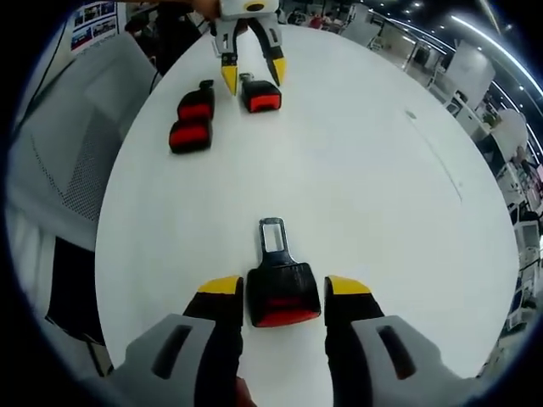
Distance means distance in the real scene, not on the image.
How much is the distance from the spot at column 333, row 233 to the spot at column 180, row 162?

20.0 cm

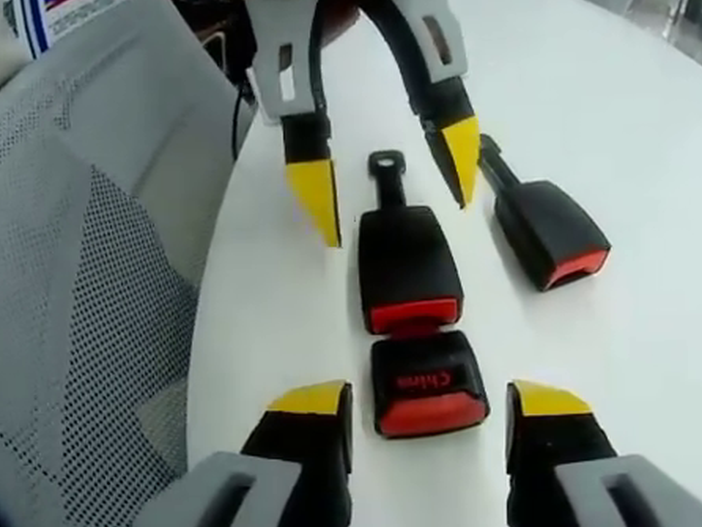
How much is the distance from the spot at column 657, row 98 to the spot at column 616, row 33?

39.6 cm

